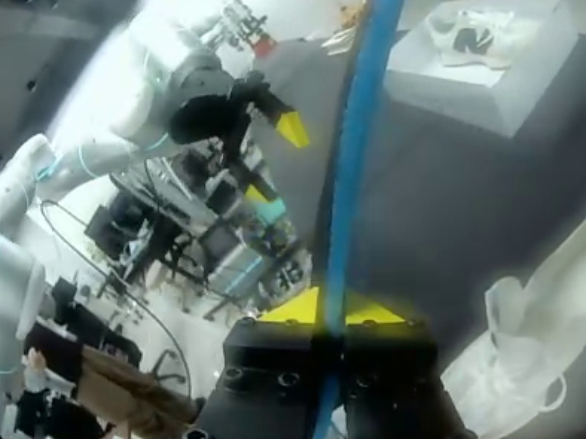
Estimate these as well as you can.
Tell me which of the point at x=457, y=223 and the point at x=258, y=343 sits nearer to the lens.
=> point at x=258, y=343
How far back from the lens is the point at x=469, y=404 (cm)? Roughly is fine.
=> 21
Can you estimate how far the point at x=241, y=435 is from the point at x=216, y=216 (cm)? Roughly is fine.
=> 222
